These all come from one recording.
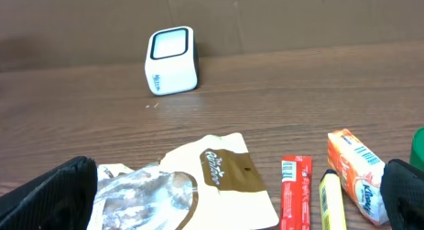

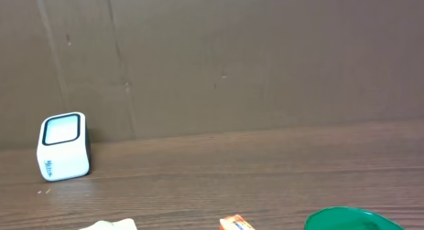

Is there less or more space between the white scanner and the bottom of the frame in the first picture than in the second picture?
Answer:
more
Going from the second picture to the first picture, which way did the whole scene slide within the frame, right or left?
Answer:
right
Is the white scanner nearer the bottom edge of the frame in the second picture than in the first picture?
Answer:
yes
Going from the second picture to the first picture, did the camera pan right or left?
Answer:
left
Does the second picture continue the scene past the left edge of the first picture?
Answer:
no
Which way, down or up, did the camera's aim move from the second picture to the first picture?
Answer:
down
